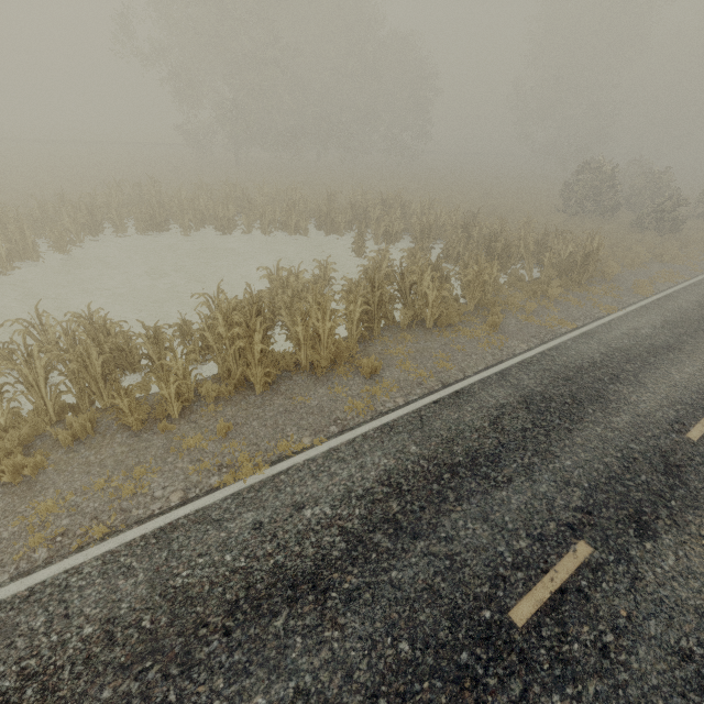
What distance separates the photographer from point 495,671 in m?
3.93

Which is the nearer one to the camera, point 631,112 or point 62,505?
point 62,505

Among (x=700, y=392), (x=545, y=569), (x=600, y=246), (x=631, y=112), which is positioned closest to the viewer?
(x=545, y=569)

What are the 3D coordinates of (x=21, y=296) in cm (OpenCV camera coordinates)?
(-1155, -194, 1230)

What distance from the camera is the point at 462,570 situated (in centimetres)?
479

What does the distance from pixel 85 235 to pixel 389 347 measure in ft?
52.8

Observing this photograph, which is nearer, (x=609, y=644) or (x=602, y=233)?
(x=609, y=644)

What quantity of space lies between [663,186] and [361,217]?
78.4 ft

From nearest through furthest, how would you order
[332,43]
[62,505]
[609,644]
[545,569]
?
[609,644] < [545,569] < [62,505] < [332,43]

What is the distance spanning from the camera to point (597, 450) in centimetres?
673

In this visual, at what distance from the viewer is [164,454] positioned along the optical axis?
20.9 feet

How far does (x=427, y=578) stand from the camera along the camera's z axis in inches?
184

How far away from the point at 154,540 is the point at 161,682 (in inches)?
66.5

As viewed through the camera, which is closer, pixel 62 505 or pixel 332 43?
pixel 62 505

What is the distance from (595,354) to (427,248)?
30.4ft

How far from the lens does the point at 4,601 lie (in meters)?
4.28

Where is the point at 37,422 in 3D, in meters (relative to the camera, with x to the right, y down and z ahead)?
(-5.82, 1.32, 6.53)

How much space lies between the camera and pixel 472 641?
413 cm
